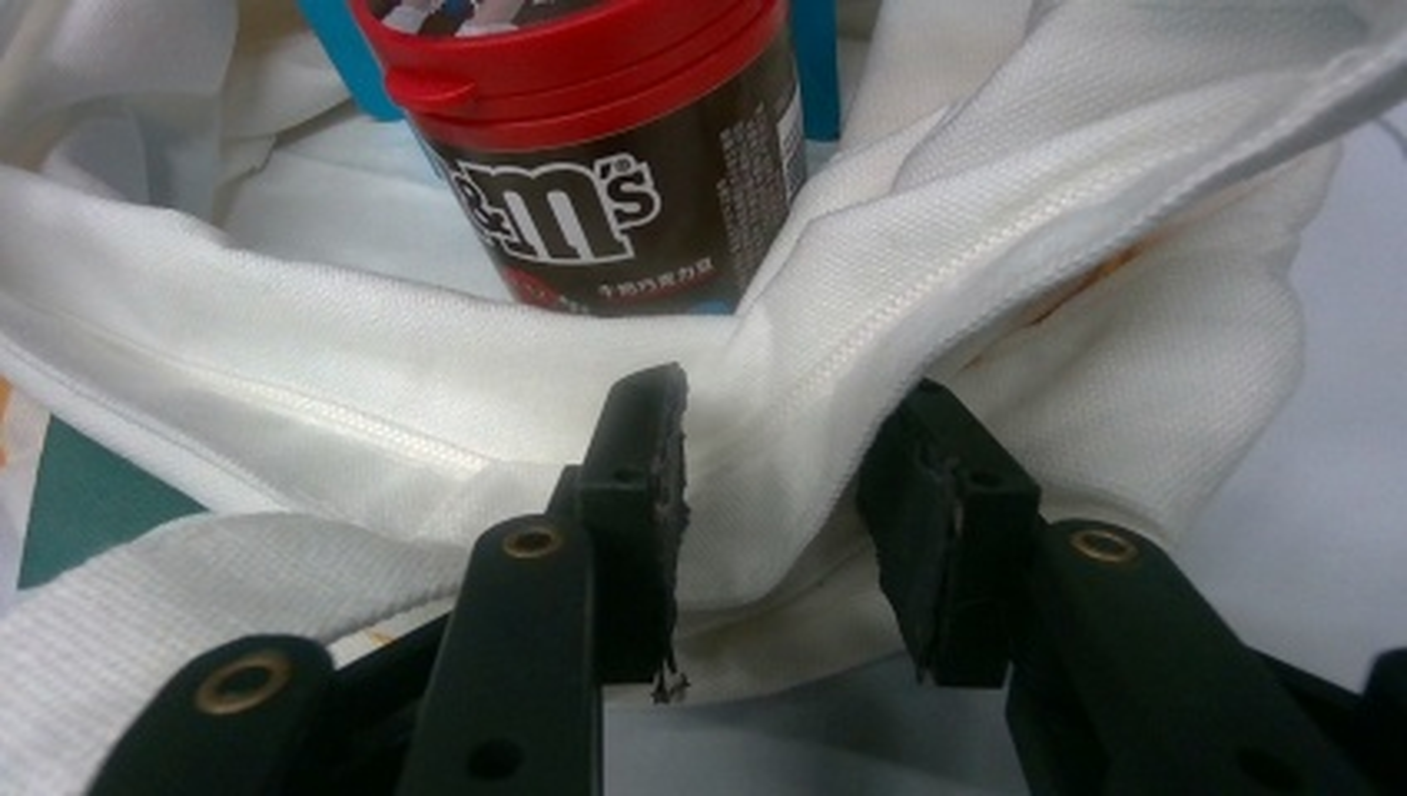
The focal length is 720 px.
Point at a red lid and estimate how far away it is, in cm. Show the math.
Pixel: (555, 84)
Edge pixels: (386, 74), (731, 74)
Apparent size = 731 - 386 = 345 px
Real size ≈ 4.6 cm
Depth = focal length × real size / apparent size = 720 × 4.6 / 345 = 9.6 cm
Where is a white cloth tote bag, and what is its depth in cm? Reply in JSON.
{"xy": [250, 330], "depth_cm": 12.9}
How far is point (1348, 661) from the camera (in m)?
0.10
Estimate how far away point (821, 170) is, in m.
0.12
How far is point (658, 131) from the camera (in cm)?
9.7
